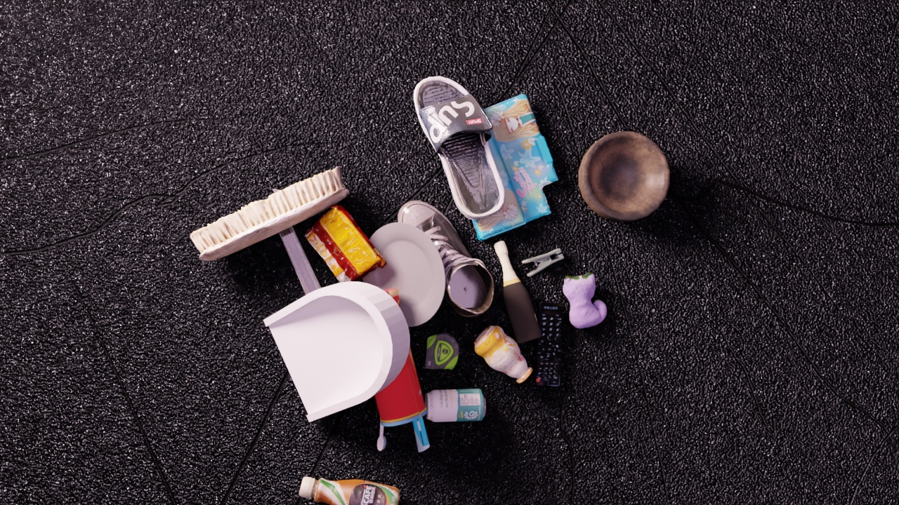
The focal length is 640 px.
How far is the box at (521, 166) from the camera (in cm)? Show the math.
Edge pixels: (522, 93), (510, 230)
Real span across the line of sight ≈ 24.8 cm
Span in the image = √((522 − 510)² + (230 − 93)²) = 138 px
Depth = focal length × real span ÷ span in the image = 640 × 24.8 ÷ 138 = 115.0 cm
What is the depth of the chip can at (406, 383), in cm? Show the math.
Edge pixels: (387, 290), (417, 414)
Real span across the line of sight ≈ 21.4 cm
Span in the image = √((417 − 387)² + (414 − 290)²) = 128 px
Depth = focal length × real span ÷ span in the image = 640 × 21.4 ÷ 128 = 107.0 cm
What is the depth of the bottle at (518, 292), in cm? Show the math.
Edge pixels: (499, 240), (529, 340)
Real span across the line of sight ≈ 18.8 cm
Span in the image = √((529 − 499)² + (340 − 240)²) = 104 px
Depth = focal length × real span ÷ span in the image = 640 × 18.8 ÷ 104 = 115.7 cm
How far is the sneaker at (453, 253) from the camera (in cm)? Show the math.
Edge pixels: (412, 200), (484, 312)
Real span across the line of sight ≈ 22.8 cm
Span in the image = √((484 − 412)² + (312 − 200)²) = 133 px
Depth = focal length × real span ÷ span in the image = 640 × 22.8 ÷ 133 = 109.7 cm
